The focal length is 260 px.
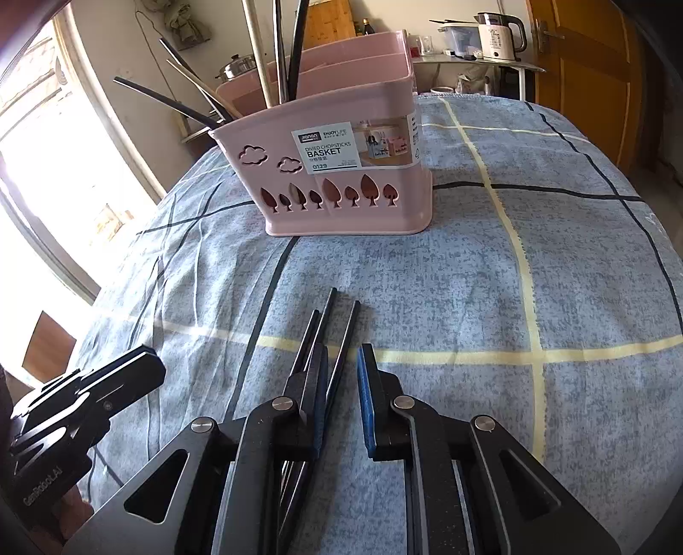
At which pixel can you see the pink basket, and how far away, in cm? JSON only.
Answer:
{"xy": [341, 200], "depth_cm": 18.4}

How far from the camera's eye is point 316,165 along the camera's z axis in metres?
0.162

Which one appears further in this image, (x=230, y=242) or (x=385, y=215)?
(x=230, y=242)

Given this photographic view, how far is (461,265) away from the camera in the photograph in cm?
15.3

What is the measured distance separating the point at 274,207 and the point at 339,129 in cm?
9.7

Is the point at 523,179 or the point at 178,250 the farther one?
the point at 178,250

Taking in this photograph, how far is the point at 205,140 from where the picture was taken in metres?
1.274

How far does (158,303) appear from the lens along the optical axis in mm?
219

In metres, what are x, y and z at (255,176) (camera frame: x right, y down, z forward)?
(-0.065, -0.085, 0.182)

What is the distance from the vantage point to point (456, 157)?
0.746 ft

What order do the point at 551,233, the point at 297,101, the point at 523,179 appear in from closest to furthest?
the point at 297,101 < the point at 551,233 < the point at 523,179

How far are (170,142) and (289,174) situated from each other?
147.1 centimetres

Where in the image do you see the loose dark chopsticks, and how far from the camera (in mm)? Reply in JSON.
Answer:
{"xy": [324, 323], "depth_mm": 157}

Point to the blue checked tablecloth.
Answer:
[576,273]

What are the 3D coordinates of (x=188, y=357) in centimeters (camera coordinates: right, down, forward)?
(-11.3, 5.3, 16.9)

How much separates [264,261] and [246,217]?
0.082 m

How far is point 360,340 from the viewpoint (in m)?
0.145

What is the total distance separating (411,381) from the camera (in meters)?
0.122

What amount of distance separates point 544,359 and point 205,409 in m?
0.203

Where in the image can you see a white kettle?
(497, 31)

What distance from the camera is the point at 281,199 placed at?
0.201 m
